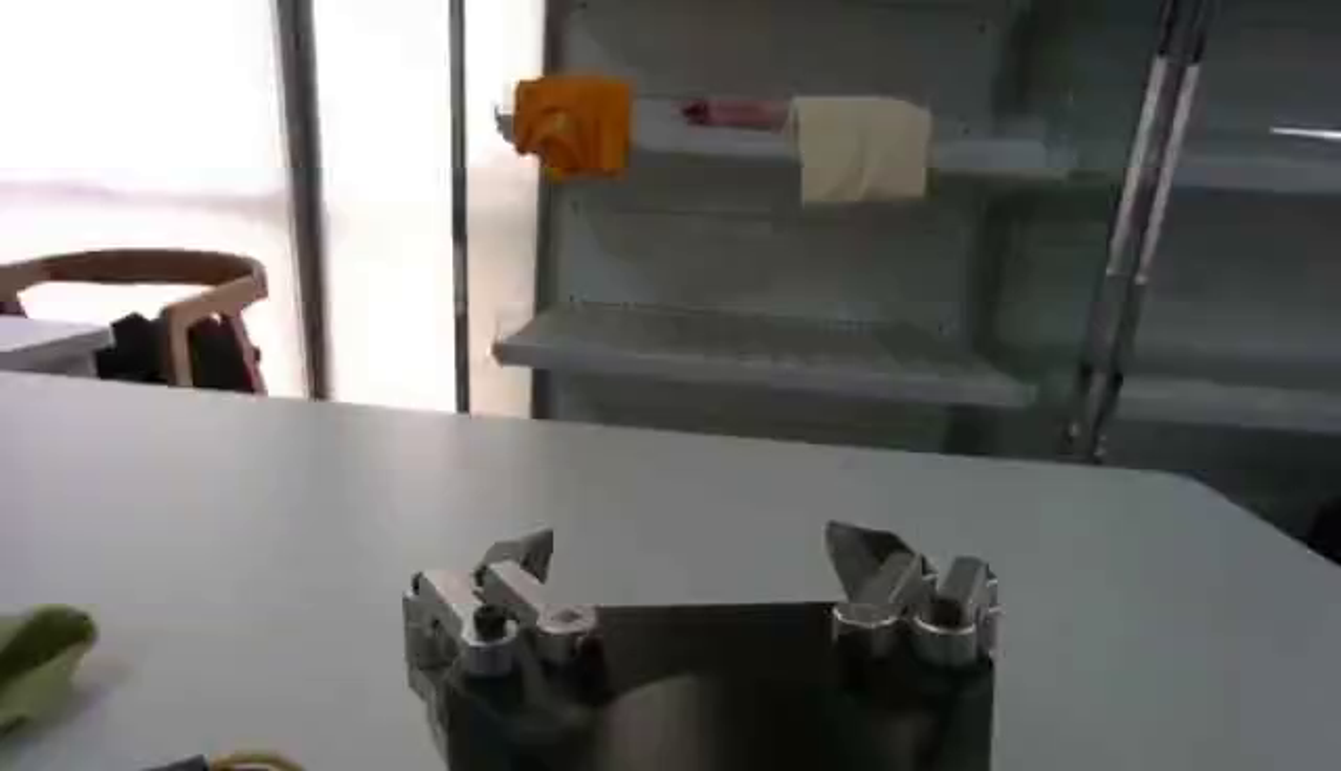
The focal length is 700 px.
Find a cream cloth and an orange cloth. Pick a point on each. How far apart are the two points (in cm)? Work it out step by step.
Cream cloth: pixel (864, 135), depth ≈ 105.1 cm
Orange cloth: pixel (575, 107), depth ≈ 106.3 cm
Difference in the image plane ≈ 44.4 cm
Depth difference = 106.3 - 105.1 = 1.2 cm
Distance = sqrt(difference in the image plane^2 + depth difference^2) = sqrt(44.4^2 + 1.2^2) = 44.4 cm
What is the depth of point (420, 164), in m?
1.715
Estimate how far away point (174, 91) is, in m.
1.756
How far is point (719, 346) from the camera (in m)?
1.239
